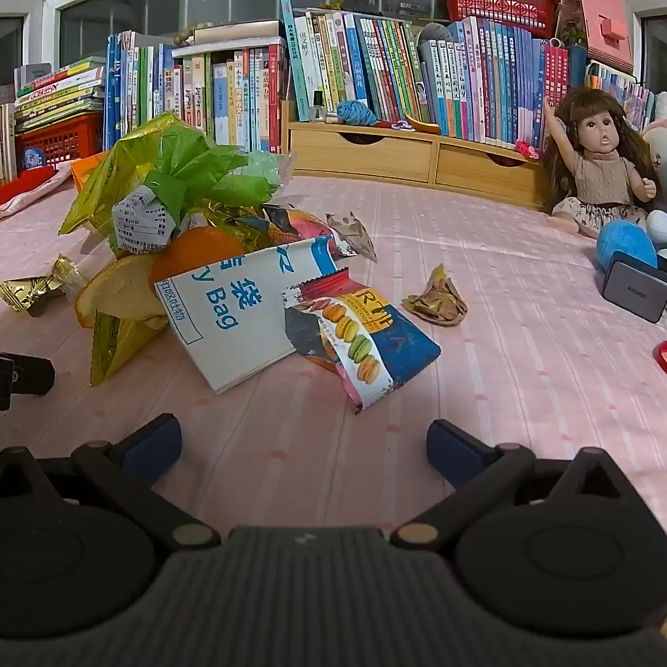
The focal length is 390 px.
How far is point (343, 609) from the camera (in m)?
0.041
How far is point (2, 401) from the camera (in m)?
0.105
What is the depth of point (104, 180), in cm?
21.9
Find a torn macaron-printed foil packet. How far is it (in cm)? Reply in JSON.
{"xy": [358, 337], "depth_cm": 16.6}
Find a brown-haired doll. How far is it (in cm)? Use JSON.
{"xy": [596, 166], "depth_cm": 40.4}
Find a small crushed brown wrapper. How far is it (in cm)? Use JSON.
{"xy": [438, 303], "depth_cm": 21.9}
